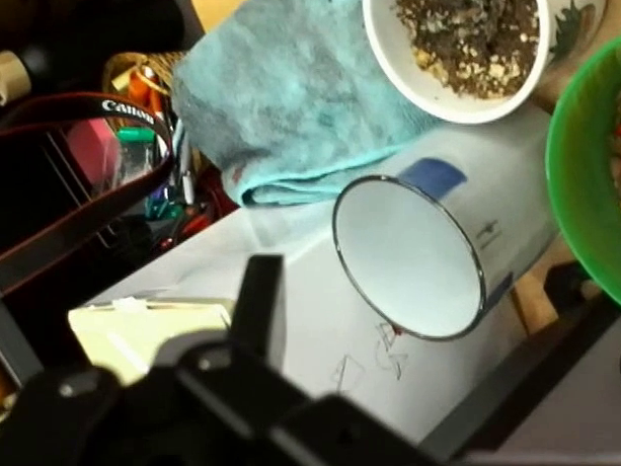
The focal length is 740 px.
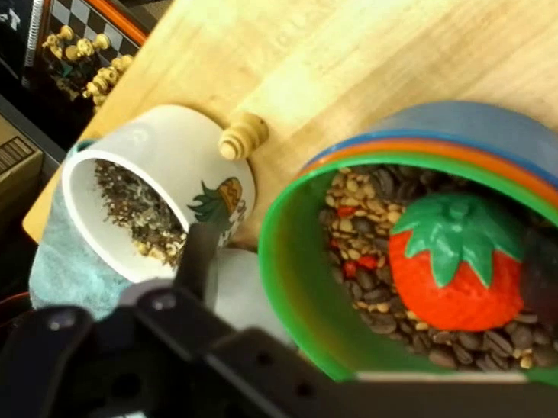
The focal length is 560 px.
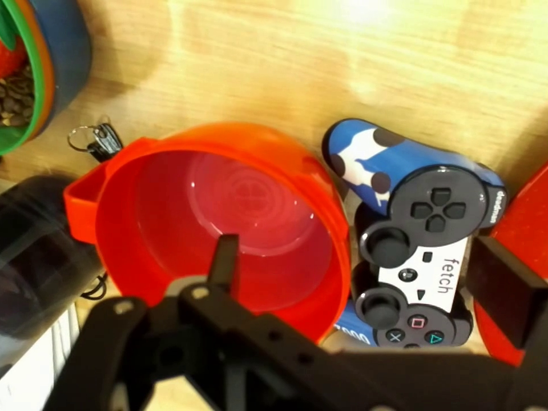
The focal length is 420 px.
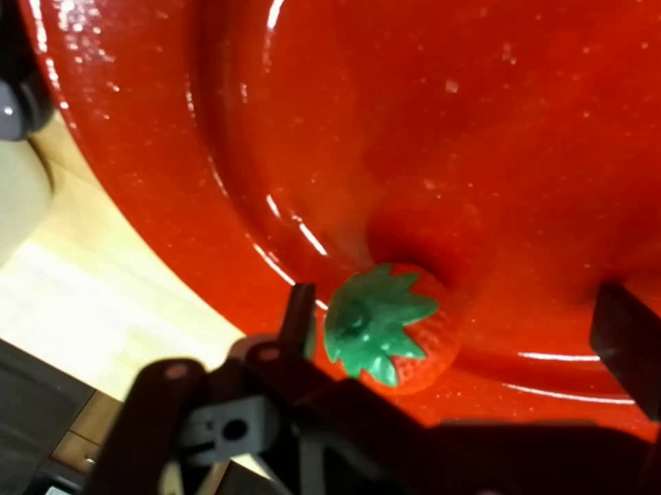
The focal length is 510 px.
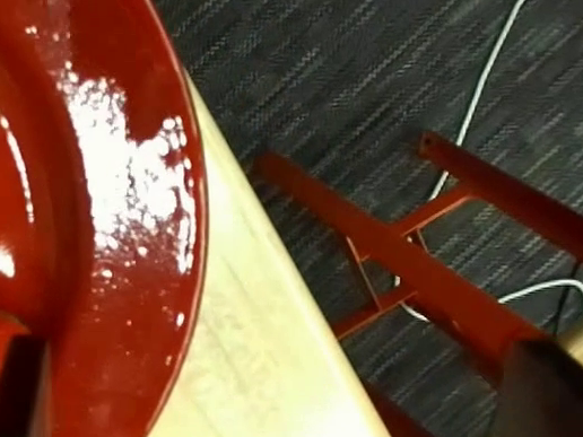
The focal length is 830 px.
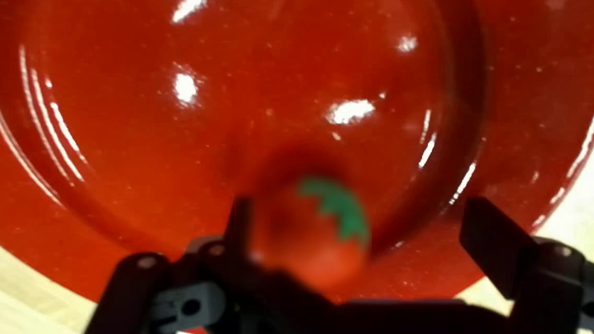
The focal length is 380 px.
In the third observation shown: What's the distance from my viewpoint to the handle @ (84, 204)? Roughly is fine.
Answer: 231 millimeters.
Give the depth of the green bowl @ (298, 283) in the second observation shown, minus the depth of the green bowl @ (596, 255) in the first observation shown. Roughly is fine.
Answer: -37 millimeters.
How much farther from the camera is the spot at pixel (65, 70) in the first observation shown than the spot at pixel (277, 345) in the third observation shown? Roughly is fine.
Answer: 748 millimeters.
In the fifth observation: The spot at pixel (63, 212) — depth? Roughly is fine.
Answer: 232 millimeters.
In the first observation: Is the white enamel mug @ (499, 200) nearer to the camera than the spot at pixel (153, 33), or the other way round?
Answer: The white enamel mug @ (499, 200).
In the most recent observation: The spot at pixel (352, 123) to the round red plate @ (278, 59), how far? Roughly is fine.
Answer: 40 millimeters.
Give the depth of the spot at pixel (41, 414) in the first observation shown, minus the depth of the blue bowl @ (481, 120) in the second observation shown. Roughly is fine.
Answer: -77 millimeters.
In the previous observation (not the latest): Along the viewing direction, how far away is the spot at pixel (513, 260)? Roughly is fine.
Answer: 1513 millimeters.
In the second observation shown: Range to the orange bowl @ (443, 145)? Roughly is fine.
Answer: 161 millimeters.
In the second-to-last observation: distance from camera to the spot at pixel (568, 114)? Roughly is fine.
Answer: 1451 millimeters.
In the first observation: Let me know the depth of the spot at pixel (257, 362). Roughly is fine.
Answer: 115 millimeters.
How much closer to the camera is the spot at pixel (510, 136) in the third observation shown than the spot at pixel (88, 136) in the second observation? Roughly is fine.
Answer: 116 millimeters.
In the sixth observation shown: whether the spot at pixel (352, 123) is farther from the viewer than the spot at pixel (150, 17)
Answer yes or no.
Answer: Yes.
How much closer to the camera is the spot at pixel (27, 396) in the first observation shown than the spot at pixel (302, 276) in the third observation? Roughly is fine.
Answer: 155 millimeters.
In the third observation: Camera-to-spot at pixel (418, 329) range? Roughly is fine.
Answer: 249 millimeters.
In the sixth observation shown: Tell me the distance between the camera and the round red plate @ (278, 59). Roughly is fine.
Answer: 147 millimeters.
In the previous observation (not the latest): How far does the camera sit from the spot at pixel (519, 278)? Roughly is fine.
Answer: 1531 millimeters.
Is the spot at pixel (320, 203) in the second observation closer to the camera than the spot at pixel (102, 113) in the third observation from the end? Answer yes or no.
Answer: No.
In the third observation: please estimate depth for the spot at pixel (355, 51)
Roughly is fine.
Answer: 219 millimeters.
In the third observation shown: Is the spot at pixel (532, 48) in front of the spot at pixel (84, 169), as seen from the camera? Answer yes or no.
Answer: Yes.
